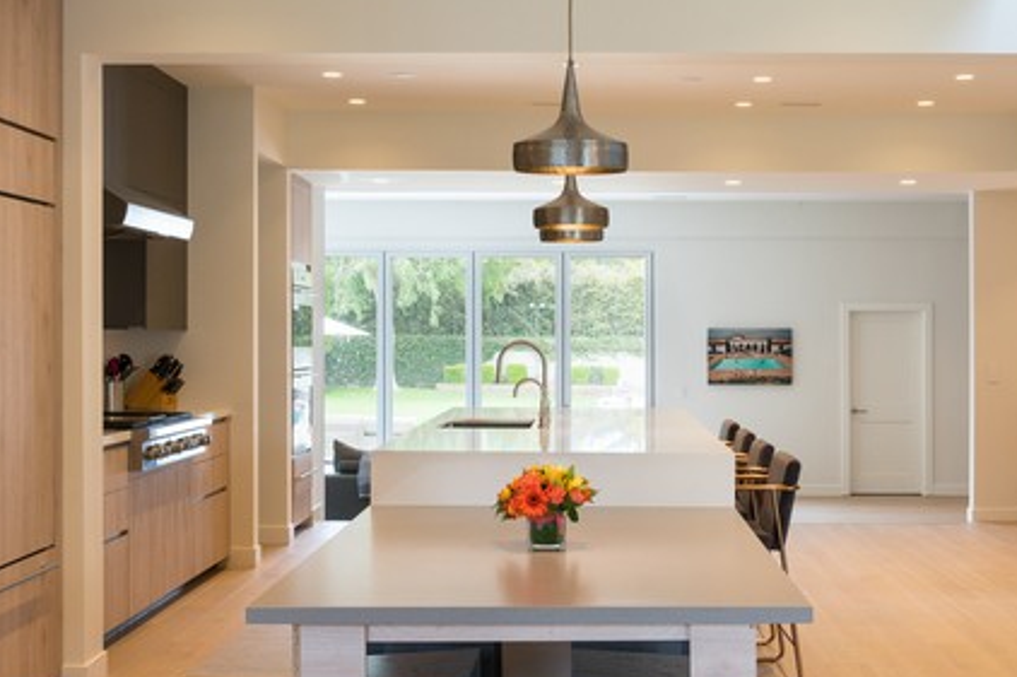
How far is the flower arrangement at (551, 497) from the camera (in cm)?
392.8
